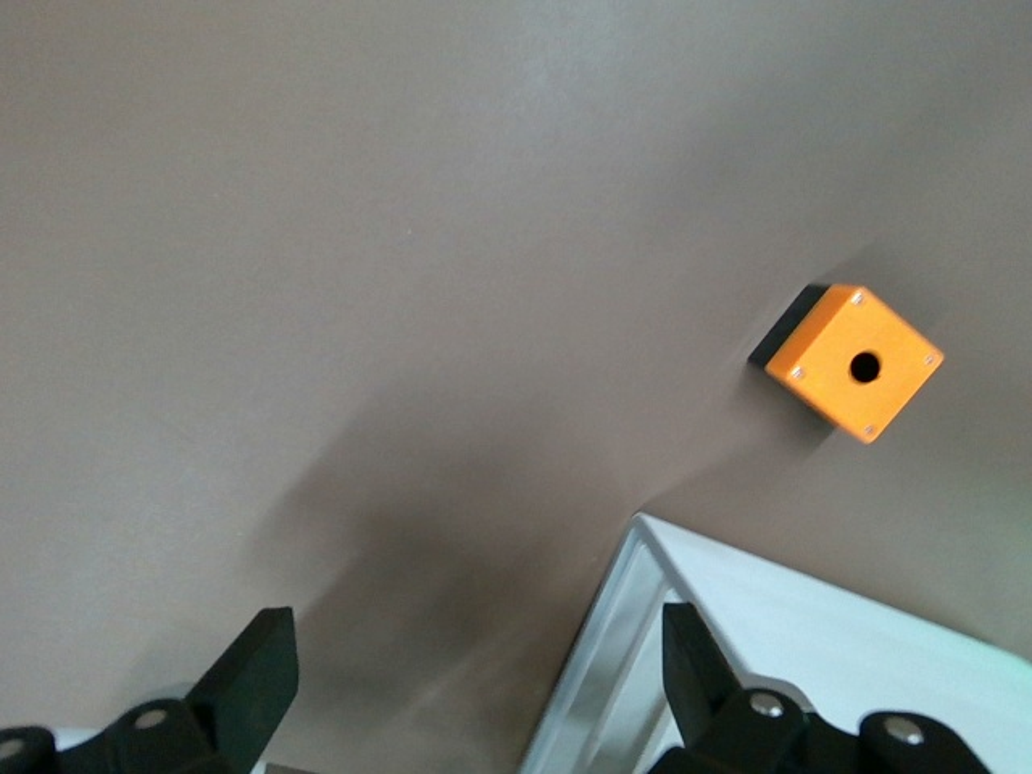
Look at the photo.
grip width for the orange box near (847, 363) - 9 centimetres
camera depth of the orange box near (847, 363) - 39 centimetres
